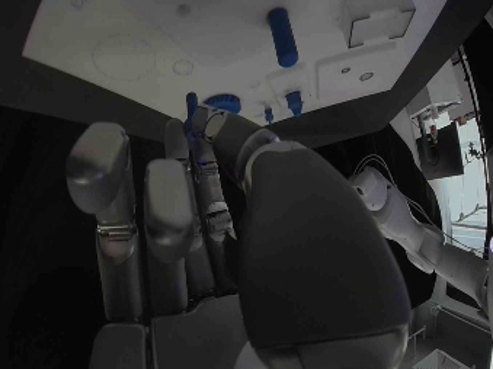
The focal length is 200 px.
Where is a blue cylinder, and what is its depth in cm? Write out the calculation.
Position in the image: (278, 19)
Edge pixels: (276, 10), (290, 66)
Size in pixels = sqrt((290 - 276)^2 + (66 - 10)^2) = 58 px
Actual size ≈ 4.1 cm
Depth = focal length * actual size / size in pixels = 200 * 4.1 / 58 = 14.1 cm
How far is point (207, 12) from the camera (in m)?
0.124
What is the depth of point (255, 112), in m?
0.342
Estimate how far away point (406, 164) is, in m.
1.277
